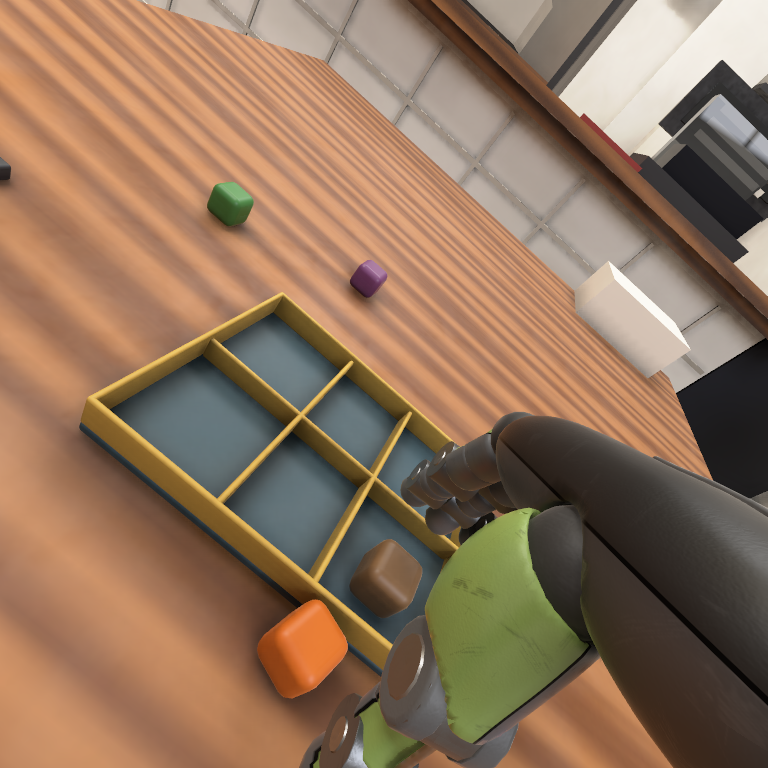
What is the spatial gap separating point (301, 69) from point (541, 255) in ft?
2.472

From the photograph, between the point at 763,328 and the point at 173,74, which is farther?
the point at 763,328

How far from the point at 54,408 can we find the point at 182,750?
143 mm

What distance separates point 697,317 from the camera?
1.151 meters

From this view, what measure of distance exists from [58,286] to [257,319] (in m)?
0.106

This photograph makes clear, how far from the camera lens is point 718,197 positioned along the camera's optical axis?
113.8 cm

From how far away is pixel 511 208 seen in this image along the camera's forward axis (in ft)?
3.878

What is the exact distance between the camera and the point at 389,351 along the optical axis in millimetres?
377

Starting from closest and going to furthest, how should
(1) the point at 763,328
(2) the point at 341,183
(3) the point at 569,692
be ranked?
(3) the point at 569,692
(2) the point at 341,183
(1) the point at 763,328

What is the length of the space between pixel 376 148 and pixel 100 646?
31.09 inches

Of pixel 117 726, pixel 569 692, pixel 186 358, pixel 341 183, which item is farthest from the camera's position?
pixel 341 183

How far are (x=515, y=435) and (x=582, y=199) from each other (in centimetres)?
120.6

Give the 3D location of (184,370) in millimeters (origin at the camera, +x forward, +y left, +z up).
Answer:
(234, 107, 7)

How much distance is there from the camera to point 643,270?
114.3cm

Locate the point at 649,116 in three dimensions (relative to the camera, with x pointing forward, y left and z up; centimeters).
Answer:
(290.8, -177.2, 178.6)

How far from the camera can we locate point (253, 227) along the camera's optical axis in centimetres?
37.3

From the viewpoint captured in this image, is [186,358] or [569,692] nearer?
[186,358]

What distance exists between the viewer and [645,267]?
3.734ft

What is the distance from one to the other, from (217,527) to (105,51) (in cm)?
47.7

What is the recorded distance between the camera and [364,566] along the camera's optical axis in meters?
0.207

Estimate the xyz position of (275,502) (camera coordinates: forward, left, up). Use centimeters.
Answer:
(21.7, 5.4, -5.9)

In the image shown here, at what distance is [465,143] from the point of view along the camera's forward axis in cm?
114.8

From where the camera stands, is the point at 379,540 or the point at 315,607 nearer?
the point at 315,607
